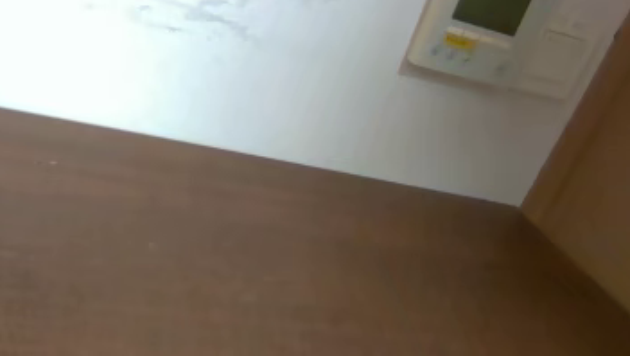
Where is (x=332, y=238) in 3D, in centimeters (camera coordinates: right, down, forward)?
(1.5, 5.6, 54.1)

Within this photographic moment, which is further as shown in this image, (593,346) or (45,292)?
(593,346)

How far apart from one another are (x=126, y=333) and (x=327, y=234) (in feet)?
0.797

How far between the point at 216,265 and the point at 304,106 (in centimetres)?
26.6

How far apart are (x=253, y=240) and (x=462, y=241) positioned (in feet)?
0.836

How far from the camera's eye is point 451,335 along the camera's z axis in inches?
18.30

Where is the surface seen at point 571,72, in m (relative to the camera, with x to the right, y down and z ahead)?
(0.301, -0.123, 0.729)

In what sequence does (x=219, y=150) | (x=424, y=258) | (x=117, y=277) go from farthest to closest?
(x=219, y=150), (x=424, y=258), (x=117, y=277)

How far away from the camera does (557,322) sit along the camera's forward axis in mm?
546

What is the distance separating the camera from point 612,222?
2.203 ft

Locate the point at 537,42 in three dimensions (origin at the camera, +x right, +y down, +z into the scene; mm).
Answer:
(249, -152, 697)

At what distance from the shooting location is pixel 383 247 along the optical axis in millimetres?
560

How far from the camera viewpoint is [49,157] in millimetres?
500

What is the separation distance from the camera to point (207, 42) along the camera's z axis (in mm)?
593

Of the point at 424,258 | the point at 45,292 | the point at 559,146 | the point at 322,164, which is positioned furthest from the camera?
the point at 559,146

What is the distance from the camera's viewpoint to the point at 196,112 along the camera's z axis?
2.034ft

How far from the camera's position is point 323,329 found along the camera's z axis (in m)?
0.412

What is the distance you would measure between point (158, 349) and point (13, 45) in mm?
363

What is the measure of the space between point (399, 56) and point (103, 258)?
15.79 inches

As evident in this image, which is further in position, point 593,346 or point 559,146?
point 559,146

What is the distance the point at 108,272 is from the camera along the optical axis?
38.7 centimetres

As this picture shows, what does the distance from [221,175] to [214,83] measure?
0.333 ft

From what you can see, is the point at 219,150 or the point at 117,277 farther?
the point at 219,150
